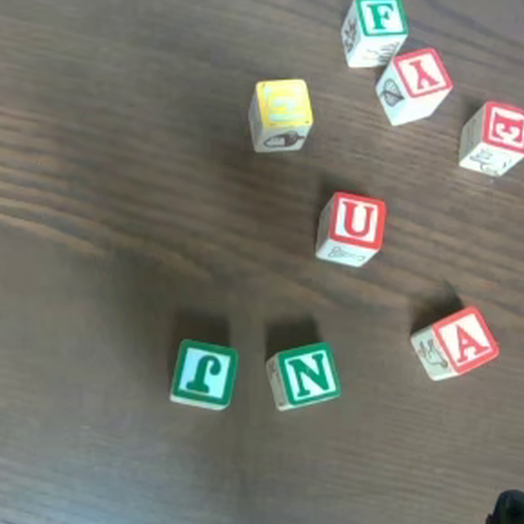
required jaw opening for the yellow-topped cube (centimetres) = 4
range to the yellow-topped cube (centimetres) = 34
